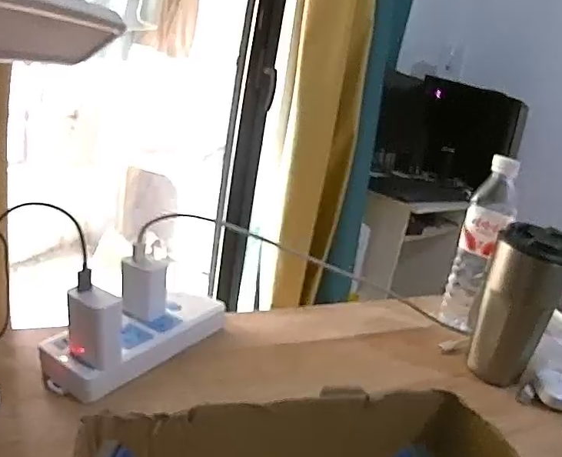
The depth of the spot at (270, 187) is 53 inches.
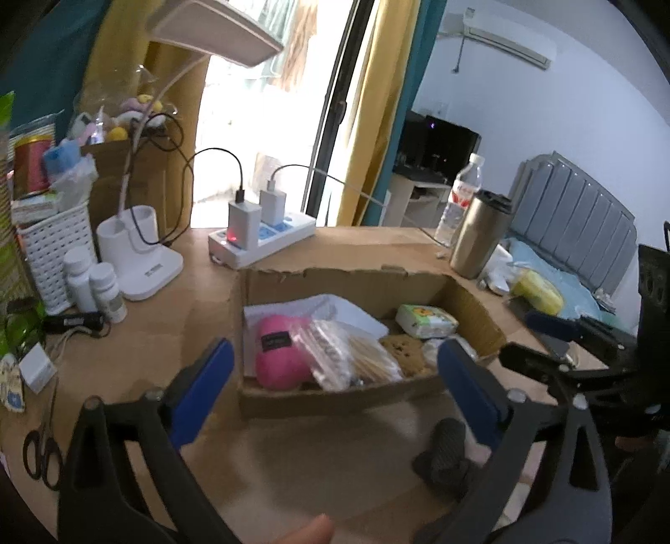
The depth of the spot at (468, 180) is 18 inches.
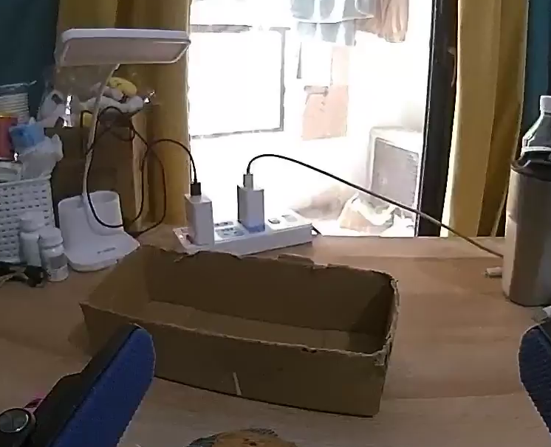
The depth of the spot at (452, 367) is 15 inches.
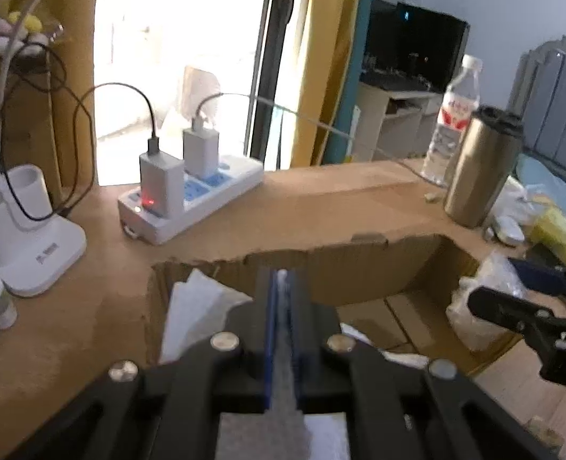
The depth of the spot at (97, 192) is 14 inches.
